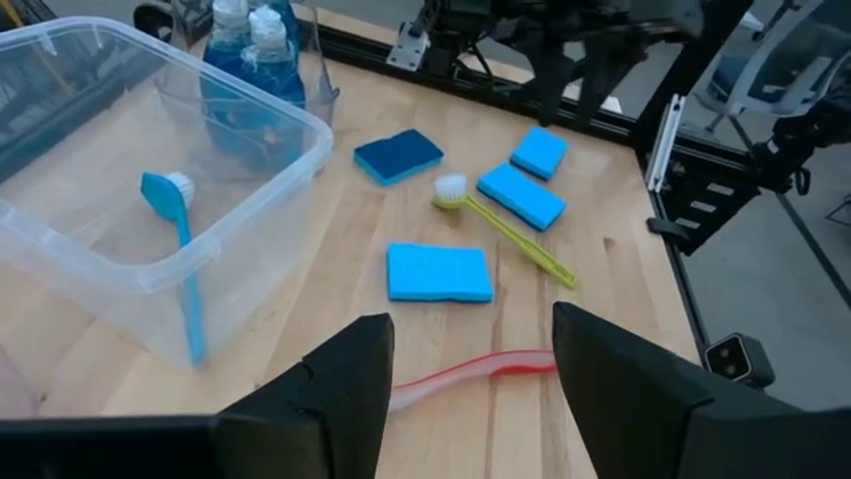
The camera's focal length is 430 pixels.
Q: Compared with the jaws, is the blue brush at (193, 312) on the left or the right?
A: left
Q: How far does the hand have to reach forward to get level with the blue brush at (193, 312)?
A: 15.8 centimetres
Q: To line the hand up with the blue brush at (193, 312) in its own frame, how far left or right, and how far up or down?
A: left by 16.9 centimetres, down by 8.6 centimetres
